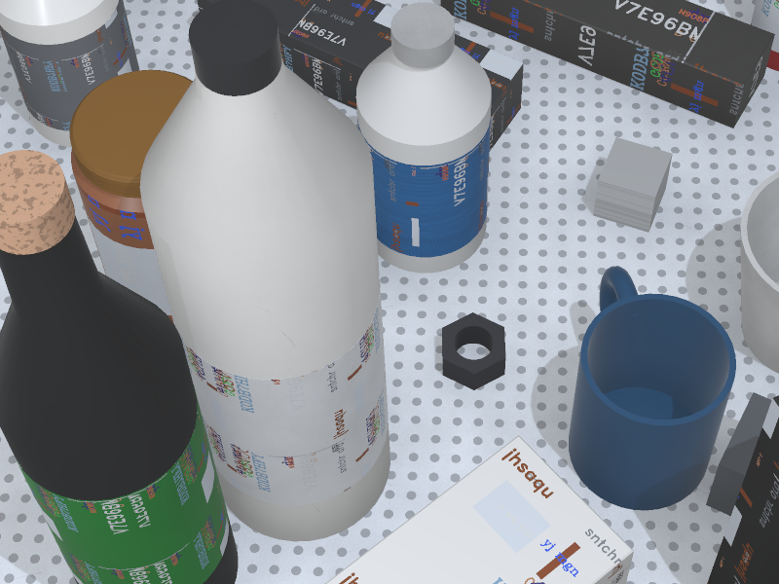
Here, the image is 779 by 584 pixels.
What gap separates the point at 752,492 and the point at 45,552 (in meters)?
0.340

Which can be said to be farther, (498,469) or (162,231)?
(498,469)

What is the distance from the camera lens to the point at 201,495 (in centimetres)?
65.5

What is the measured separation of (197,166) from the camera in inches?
21.68

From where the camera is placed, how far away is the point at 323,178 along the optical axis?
1.838 ft

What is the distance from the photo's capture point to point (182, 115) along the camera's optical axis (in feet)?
1.815

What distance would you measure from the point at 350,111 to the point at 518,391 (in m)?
0.209

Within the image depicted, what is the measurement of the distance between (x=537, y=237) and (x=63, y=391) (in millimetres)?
360

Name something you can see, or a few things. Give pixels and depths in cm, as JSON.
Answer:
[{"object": "bottle", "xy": [101, 402], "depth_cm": 56.6}]

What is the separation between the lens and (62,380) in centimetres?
55.7

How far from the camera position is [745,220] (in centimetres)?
75.4

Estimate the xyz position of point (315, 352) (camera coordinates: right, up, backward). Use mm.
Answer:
(-30, -24, -619)

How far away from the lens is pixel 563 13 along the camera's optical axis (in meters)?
0.895

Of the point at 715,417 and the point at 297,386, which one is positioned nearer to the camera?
the point at 297,386

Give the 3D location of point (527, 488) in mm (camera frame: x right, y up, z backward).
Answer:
(61, -87, -693)

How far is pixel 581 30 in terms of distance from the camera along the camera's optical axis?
2.938 ft

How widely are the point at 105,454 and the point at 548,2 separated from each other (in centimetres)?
44.0

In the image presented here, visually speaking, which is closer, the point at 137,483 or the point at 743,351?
the point at 137,483
